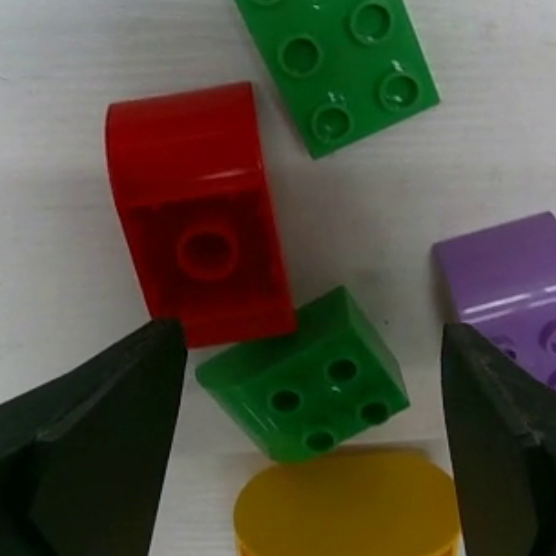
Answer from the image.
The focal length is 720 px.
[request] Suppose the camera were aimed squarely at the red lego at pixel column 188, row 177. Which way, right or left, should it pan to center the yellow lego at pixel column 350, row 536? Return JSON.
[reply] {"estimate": "right"}
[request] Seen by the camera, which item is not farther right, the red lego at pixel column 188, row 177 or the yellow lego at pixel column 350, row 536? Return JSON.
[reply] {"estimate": "the red lego"}
